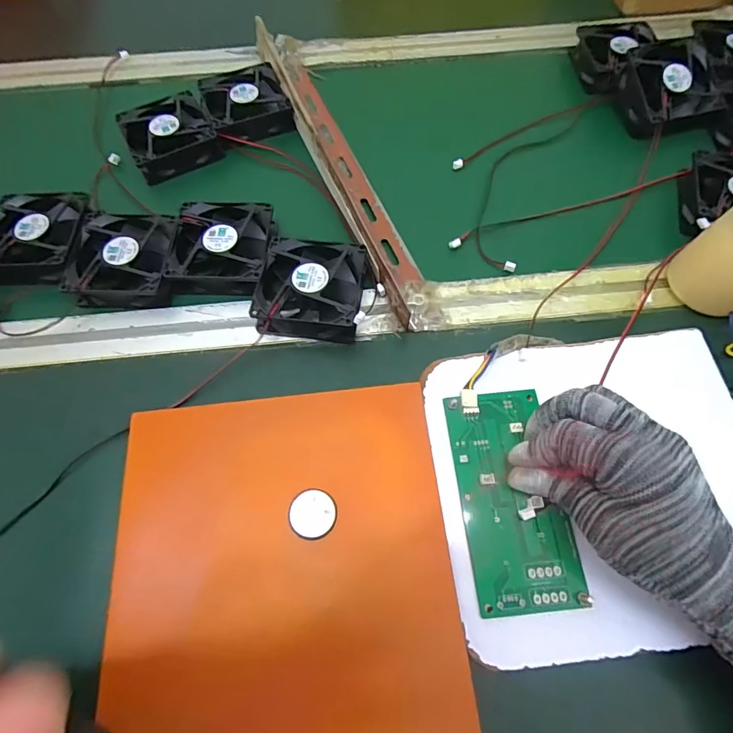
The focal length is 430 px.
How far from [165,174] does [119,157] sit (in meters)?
0.06

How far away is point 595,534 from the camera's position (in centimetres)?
22.7

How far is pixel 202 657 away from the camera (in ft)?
0.79

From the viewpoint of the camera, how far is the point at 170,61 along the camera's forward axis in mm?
493

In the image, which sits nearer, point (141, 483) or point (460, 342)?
point (141, 483)

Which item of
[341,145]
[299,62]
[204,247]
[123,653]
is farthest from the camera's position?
[299,62]

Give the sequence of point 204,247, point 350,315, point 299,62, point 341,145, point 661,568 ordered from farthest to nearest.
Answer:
1. point 299,62
2. point 341,145
3. point 204,247
4. point 350,315
5. point 661,568

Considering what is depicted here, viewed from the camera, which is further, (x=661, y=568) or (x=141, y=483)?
(x=141, y=483)

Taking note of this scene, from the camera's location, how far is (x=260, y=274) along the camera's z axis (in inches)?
13.48

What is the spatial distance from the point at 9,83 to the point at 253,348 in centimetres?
48.7

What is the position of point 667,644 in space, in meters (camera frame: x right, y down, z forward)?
(0.170, 0.157, 0.244)

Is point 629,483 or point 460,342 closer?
point 629,483

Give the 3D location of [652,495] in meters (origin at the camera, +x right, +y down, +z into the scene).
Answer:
(0.136, 0.062, 0.205)

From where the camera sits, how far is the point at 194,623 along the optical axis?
249 mm

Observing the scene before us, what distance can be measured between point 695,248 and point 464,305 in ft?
0.59

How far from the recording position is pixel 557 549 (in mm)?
262

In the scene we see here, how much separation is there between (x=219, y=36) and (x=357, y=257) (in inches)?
31.75

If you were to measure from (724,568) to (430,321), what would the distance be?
0.743ft

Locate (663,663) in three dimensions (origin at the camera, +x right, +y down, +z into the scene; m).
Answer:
(0.196, 0.196, 0.284)

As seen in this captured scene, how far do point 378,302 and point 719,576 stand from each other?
0.27m

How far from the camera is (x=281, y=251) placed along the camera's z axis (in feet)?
1.15

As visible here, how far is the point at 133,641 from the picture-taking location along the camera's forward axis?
24.2cm

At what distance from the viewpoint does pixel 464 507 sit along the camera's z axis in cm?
27.4
